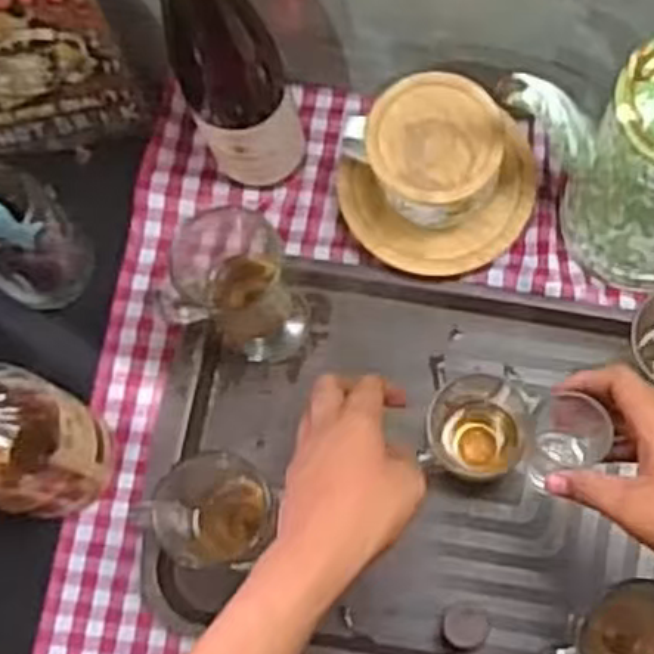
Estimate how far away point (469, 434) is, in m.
0.737
